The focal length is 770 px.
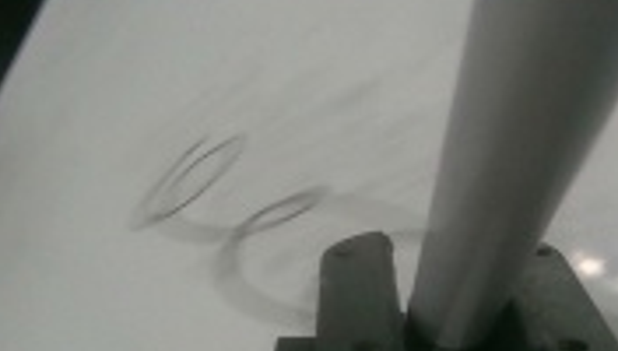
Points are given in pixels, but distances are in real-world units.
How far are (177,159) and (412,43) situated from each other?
0.074 metres

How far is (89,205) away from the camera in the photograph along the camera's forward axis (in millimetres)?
226

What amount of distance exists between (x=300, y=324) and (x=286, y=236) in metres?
0.021

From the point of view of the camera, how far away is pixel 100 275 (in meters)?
0.208

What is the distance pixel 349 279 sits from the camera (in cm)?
9.4

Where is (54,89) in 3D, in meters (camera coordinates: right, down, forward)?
(-0.086, -0.028, 0.272)

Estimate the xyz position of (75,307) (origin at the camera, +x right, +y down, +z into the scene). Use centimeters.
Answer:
(-6.3, 3.6, 21.0)

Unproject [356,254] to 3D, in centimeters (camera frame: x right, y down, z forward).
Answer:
(0.7, 1.1, 10.3)

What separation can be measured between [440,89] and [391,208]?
25mm

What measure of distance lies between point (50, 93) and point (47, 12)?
1.83 inches

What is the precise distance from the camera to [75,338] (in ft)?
0.668

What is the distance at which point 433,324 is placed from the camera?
0.085 m

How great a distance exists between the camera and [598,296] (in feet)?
0.363

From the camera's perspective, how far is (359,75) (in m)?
0.167

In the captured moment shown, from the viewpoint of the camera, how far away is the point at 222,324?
166mm

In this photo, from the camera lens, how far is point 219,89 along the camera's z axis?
0.203 meters

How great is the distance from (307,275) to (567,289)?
0.241ft
